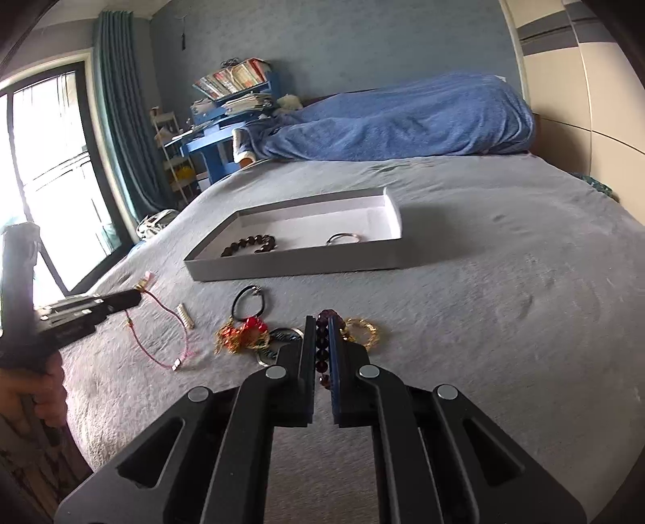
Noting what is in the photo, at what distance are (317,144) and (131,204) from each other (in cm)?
162.0

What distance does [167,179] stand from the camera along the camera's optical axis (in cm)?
186.5

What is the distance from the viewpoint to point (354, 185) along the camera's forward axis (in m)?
0.576

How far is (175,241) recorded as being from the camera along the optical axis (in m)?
0.498

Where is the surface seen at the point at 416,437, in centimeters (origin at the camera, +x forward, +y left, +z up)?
(4.6, -2.3, -4.1)

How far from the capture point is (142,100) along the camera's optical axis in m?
1.393

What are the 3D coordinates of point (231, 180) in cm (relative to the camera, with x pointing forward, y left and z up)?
(84.3, 32.5, 31.0)

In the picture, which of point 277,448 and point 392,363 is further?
point 392,363

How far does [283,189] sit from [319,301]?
0.499 metres

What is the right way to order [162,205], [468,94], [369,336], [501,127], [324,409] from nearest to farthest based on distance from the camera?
1. [324,409]
2. [369,336]
3. [501,127]
4. [468,94]
5. [162,205]

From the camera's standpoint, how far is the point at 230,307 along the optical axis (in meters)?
0.271

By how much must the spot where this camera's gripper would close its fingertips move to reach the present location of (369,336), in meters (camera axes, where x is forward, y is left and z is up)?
(0.069, -0.041, -0.024)

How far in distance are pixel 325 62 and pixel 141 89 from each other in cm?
164.8

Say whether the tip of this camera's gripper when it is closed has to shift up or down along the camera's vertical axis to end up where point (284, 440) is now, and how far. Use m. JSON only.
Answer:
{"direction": "down", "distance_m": 0.079}

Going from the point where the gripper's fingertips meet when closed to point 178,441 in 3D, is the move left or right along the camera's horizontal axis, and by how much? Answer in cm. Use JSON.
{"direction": "left", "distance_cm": 3.6}

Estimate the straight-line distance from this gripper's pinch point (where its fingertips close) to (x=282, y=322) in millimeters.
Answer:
112

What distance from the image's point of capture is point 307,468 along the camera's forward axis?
0.113 m

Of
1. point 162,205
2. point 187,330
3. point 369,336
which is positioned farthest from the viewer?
point 162,205

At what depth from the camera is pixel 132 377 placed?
18.9cm

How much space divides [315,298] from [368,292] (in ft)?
0.179

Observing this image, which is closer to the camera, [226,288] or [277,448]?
[277,448]

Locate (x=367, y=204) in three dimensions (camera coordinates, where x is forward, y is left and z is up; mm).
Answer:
(419, -84, 105)

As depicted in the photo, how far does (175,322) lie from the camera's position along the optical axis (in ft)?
0.863

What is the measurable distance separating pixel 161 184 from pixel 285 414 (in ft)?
7.766

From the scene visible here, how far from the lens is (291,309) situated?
249mm

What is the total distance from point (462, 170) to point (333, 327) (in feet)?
2.195

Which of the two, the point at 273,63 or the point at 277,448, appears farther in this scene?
the point at 273,63
